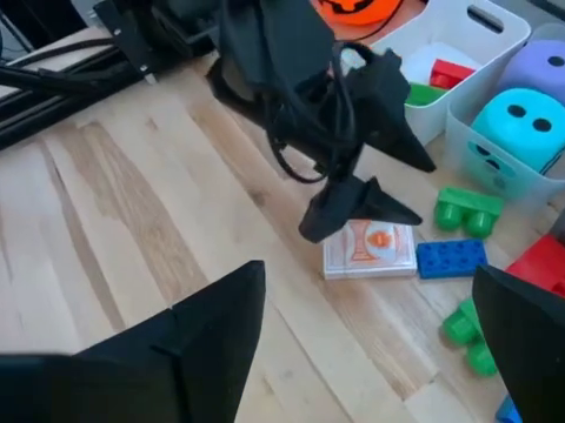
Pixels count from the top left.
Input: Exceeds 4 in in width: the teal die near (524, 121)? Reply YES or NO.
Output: NO
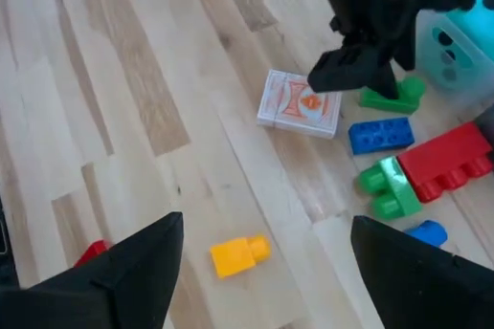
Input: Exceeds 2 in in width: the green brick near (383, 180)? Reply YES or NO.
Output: NO
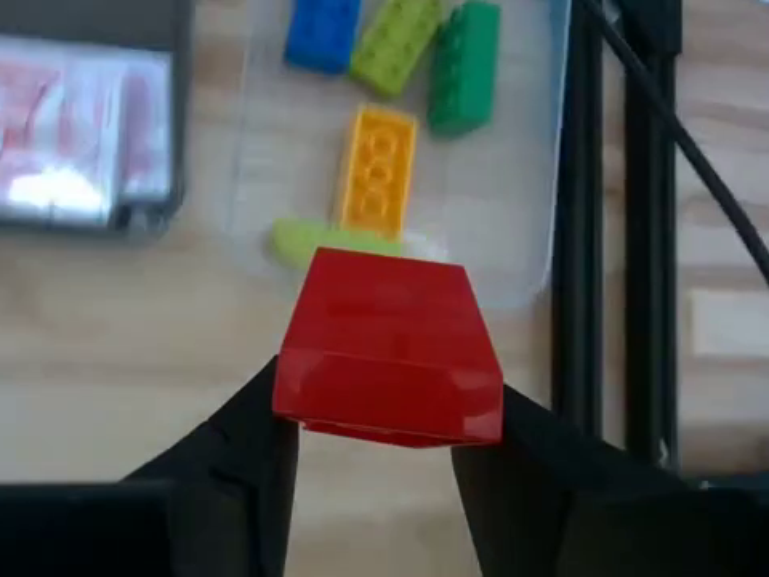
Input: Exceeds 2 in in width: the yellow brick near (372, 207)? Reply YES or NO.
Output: NO
